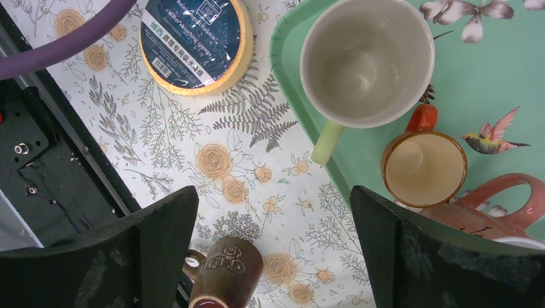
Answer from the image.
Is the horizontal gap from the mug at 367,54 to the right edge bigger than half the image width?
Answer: no
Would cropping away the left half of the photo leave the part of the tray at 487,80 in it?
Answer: yes
